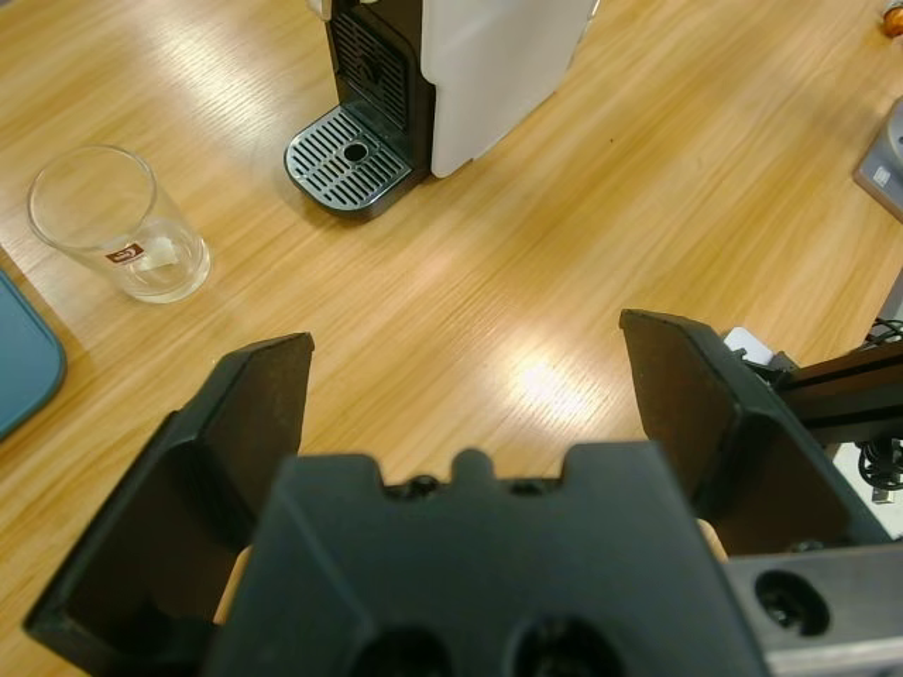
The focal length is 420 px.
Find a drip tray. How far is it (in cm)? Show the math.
Position in the image: (340, 162)
Edge pixels: (302, 130), (378, 198)
Span in the image = sqrt((378 - 302)**2 + (198 - 130)**2) = 102 px
Real span ~ 8.3 cm
Depth = focal length * real span / span in the image = 420 * 8.3 / 102 = 34.2 cm
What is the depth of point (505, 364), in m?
0.334
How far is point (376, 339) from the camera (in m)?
0.325
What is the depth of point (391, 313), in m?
0.332
